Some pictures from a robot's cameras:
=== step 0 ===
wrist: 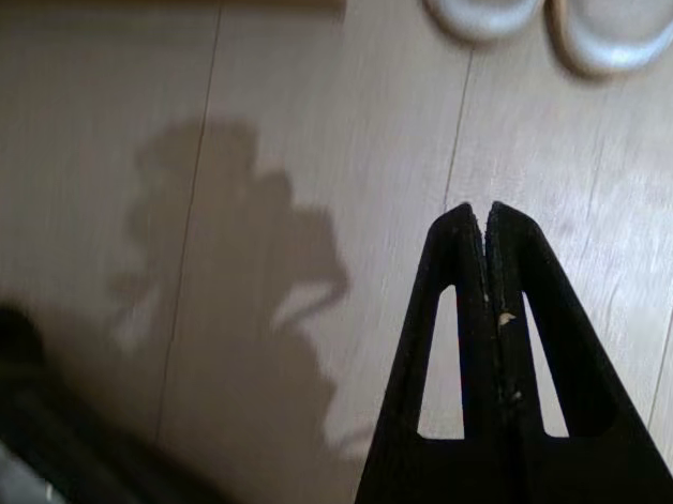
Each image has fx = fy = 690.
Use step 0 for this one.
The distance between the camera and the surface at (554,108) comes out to 545 mm.
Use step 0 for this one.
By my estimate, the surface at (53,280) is 609 mm from the camera.
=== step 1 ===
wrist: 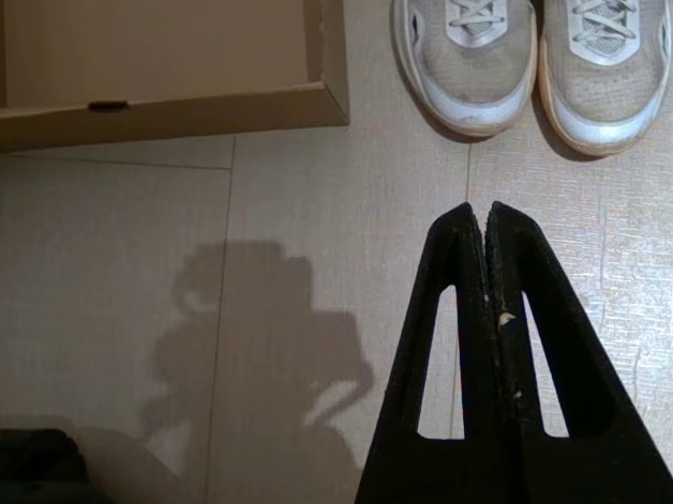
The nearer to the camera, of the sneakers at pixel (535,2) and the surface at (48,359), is the sneakers at pixel (535,2).
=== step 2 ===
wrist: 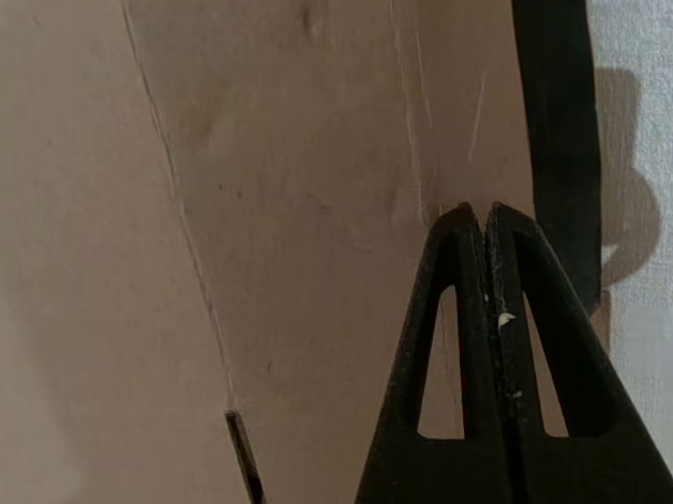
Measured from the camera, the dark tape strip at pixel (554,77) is 193 mm away.
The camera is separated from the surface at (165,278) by 254 mm.
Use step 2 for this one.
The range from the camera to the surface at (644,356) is 234 mm.
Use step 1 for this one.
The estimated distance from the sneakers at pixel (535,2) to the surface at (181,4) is 309 mm.
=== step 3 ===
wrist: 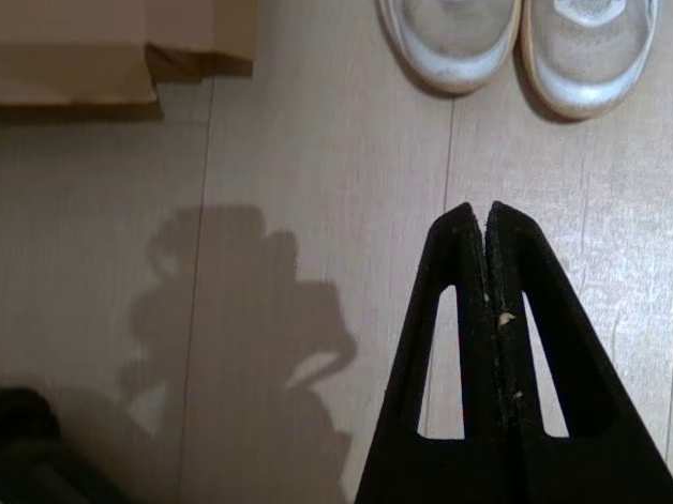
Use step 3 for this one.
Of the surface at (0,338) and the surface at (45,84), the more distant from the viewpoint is the surface at (0,338).
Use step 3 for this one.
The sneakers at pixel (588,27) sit 504 mm from the camera.
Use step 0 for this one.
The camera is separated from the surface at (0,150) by 605 mm.
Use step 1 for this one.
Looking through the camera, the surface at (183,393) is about 617 mm away.
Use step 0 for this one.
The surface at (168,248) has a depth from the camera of 595 mm.
